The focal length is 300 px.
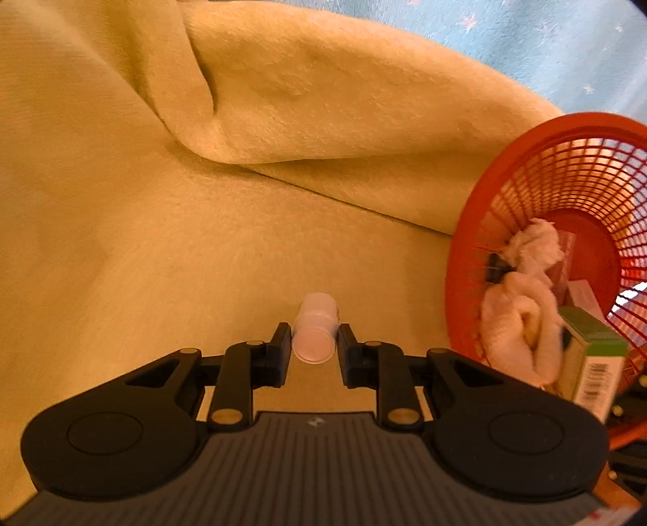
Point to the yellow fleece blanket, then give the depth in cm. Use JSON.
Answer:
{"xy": [170, 211], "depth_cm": 26.0}

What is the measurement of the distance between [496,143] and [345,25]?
15.2 cm

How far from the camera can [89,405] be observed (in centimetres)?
5.3

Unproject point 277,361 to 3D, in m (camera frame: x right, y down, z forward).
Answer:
(-0.014, 0.033, 0.098)

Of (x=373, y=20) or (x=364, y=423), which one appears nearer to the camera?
(x=364, y=423)

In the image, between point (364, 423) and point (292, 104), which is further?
point (292, 104)

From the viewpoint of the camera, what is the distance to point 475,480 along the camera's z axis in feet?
0.134

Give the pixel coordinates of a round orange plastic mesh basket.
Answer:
[506, 194]

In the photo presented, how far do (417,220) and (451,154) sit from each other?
0.086 m

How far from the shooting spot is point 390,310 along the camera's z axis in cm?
26.2

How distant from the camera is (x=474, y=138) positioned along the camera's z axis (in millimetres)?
205

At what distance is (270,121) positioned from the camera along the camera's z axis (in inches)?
9.34

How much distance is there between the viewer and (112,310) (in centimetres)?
21.0

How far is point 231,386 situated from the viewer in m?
0.073

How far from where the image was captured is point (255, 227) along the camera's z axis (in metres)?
0.273

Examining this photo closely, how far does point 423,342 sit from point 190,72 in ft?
0.995

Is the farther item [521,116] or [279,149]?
[279,149]

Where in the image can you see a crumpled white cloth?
(522, 308)

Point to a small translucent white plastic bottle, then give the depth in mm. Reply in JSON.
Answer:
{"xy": [314, 333], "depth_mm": 134}

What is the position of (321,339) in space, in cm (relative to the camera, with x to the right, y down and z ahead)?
(0.1, 3.4, 13.4)

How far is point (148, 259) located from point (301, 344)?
182 mm
